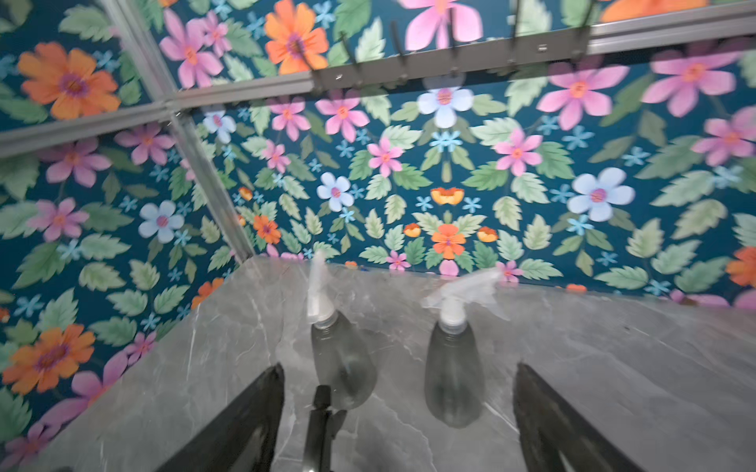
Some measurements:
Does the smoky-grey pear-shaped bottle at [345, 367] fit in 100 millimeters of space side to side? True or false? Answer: True
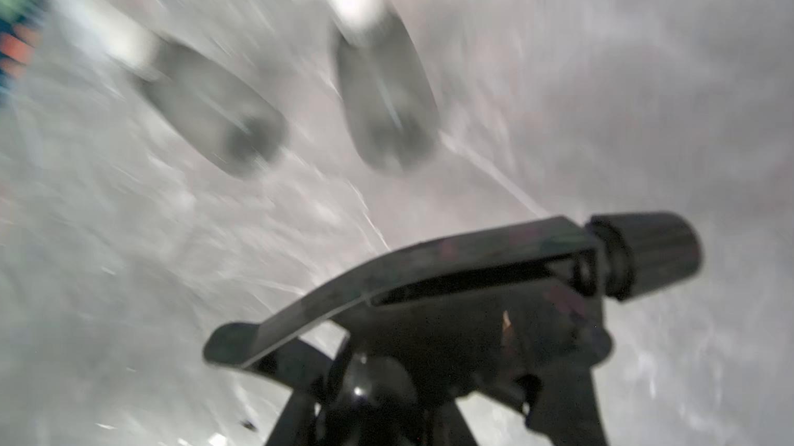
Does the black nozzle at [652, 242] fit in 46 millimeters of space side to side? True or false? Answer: True
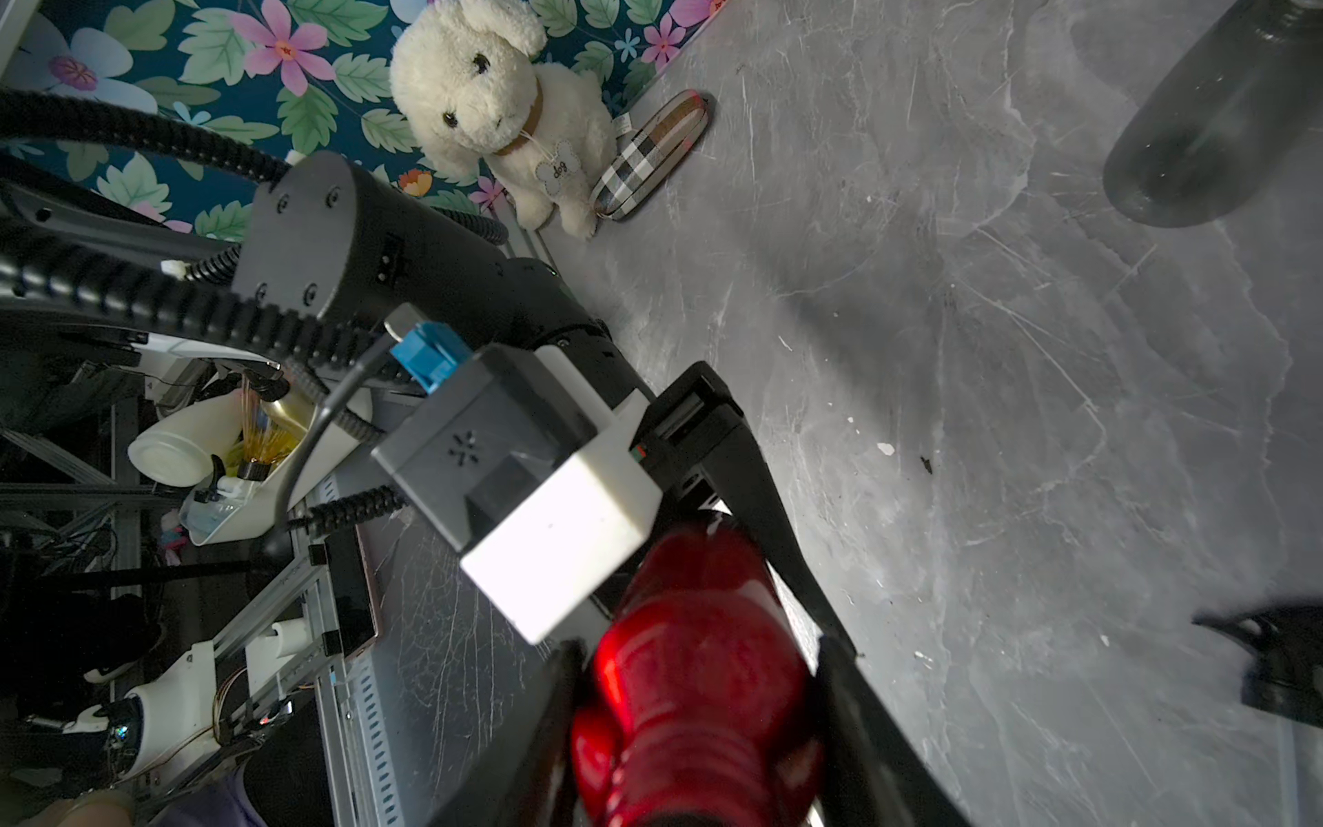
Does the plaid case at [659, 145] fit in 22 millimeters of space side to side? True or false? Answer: False
